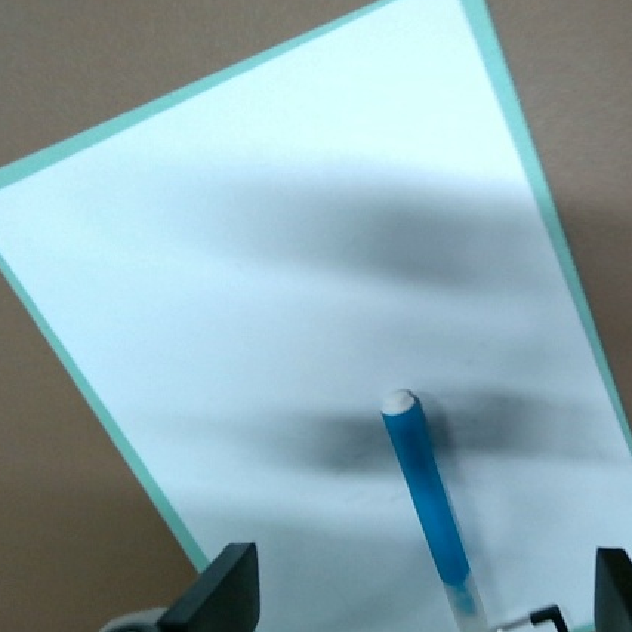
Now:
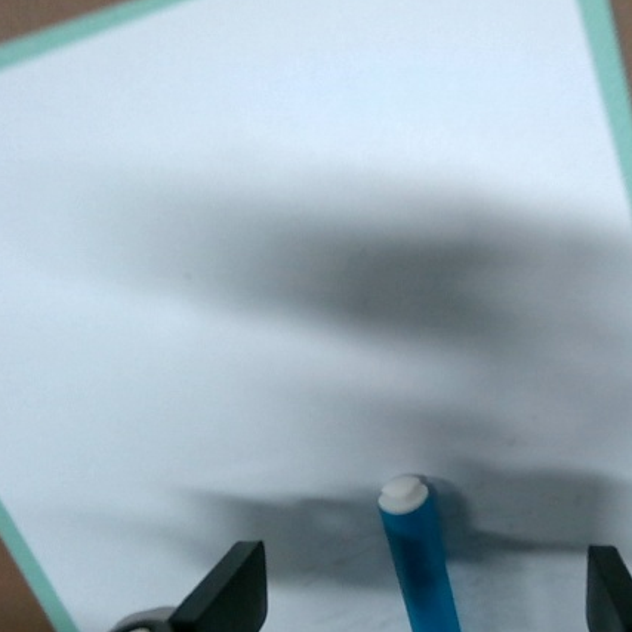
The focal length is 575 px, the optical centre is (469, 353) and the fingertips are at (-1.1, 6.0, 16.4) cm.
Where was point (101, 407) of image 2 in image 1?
[179, 346]
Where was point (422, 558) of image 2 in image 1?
[416, 450]
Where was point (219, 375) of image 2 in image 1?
[261, 321]
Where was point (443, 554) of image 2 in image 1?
[430, 446]
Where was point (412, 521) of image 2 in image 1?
[405, 422]
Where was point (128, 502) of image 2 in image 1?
[202, 413]
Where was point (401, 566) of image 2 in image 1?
[401, 454]
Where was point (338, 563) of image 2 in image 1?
[357, 457]
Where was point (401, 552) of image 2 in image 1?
[400, 446]
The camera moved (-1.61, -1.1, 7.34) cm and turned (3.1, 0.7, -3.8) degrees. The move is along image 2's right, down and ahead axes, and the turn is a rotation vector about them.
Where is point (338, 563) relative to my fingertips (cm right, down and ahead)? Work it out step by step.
Same point in image 1: (357, 457)
Lens distortion: small
With the camera's turn undone = (357, 457) rotated by (-3.1, -0.7, 3.8) degrees = (341, 482)
Shift in y = 482 − 563 = -81 px
Pixels from centre = 482 − 353 = 129 px
Depth = (focal length × move down − pixels from centre × move ahead) / shift = (575 × (-1.1) − 129 × 7.34) / (-81) = (-632.5 − 946.86) / (-81) = -1579.36 / (-81) = 19.5 cm
Right of the camera = (x − centre x) × depth / focal length = (338 − 469) × 19.5 / 575 = -4.4 cm
Down from the camera = (y − centre y) × depth / focal length = (563 − 353) × 19.5 / 575 = 7.1 cm
From the fingertips = (right, down, depth) − fingertips = (-4.4, 7.1, 19.5) − (-1.1, 6.0, 16.4) = (-3.3, 1.1, 3.1) cm
Between the fingers? no
